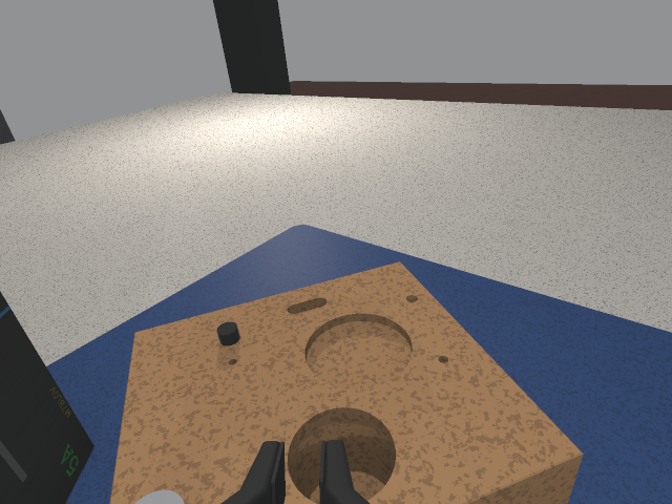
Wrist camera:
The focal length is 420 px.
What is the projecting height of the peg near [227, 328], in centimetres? 0.7 centimeters
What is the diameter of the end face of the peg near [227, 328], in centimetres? 1.0 centimeters
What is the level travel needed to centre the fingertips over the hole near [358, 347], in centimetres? 8.0 centimeters
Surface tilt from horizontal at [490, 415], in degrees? 0 degrees
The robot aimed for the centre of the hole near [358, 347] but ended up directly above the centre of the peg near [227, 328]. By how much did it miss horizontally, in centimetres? 6.6 centimeters
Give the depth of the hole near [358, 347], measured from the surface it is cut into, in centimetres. 0.5 centimeters
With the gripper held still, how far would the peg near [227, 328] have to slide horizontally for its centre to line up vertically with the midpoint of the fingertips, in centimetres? 10.3 centimeters
